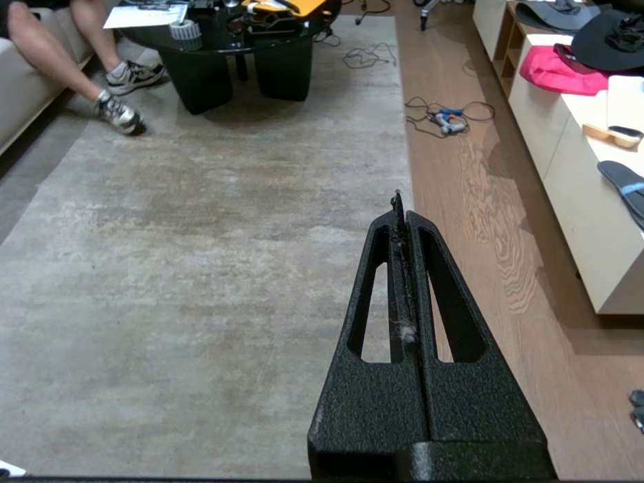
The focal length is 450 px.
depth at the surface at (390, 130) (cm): 198.2
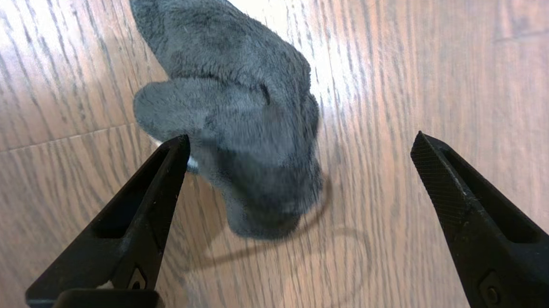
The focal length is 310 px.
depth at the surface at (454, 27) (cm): 23.2
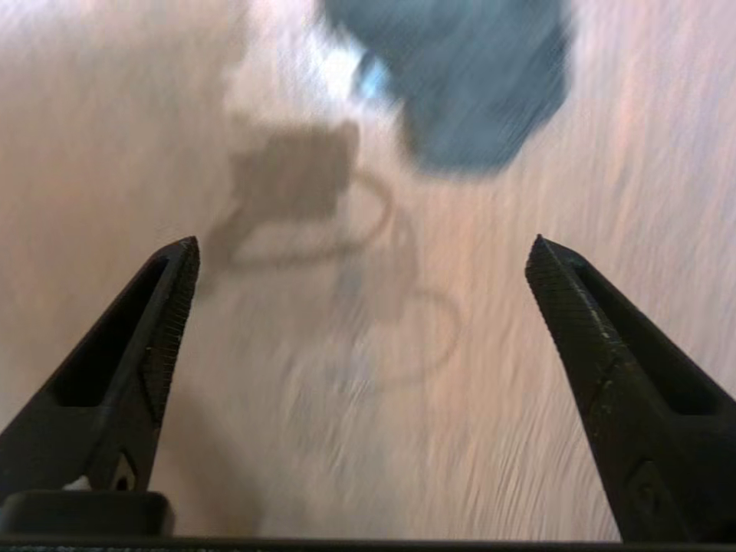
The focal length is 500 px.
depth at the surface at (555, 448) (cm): 41.4
